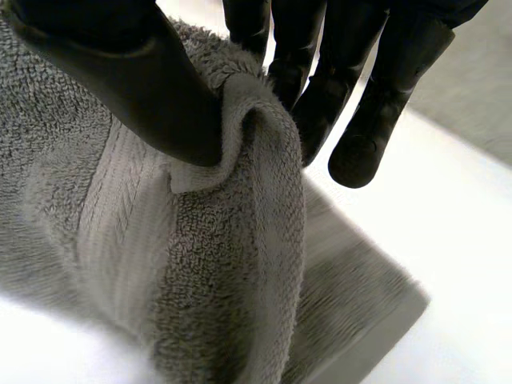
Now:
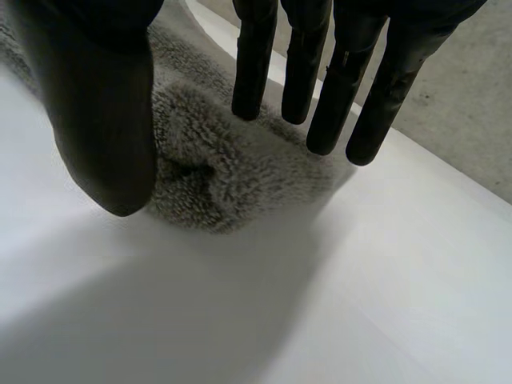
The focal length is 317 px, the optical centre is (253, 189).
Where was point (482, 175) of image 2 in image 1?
[474, 135]
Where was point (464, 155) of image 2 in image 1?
[455, 116]
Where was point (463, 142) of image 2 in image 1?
[454, 103]
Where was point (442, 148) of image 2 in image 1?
[432, 110]
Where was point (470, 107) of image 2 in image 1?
[459, 65]
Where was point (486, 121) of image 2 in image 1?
[476, 78]
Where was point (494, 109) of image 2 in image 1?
[483, 65]
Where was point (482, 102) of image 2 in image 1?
[470, 58]
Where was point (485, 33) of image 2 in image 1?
out of view
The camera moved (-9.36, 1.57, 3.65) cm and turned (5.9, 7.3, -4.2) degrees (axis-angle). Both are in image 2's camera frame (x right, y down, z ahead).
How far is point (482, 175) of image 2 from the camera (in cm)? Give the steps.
Match in image 1: (474, 135)
Lens distortion: small
Without the rotation = (474, 135) rotated by (-5.9, -7.3, 4.2) degrees = (419, 184)
Shift in x = 419 - 482 = -63 px
Pixels from centre = 419 - 253 = 166 px
Depth = (focal length * move right - pixels from centre * move ahead) / shift = (317 * (-9.36) - 166 * 3.65) / (-63) = (-2967.12 - 605.9) / (-63) = -3573.02 / (-63) = 56.7 cm
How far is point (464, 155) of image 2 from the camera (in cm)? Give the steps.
Match in image 1: (455, 116)
Lens distortion: small
Without the rotation = (455, 116) rotated by (-5.9, -7.3, 4.2) degrees = (403, 166)
Shift in x = 403 - 464 = -61 px
Pixels from centre = 403 - 253 = 150 px
Depth = (focal length * move right - pixels from centre * move ahead) / shift = (317 * (-9.36) - 150 * 3.65) / (-61) = (-2967.12 - 547.5) / (-61) = -3514.62 / (-61) = 57.6 cm
